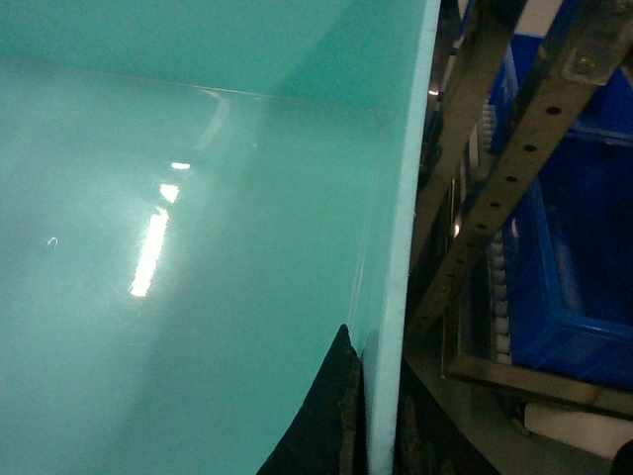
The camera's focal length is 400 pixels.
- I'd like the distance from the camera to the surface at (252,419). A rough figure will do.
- 16 cm
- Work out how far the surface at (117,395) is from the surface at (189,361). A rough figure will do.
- 3 cm
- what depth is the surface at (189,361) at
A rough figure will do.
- 16 cm
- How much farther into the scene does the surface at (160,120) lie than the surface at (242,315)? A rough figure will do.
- 4 cm
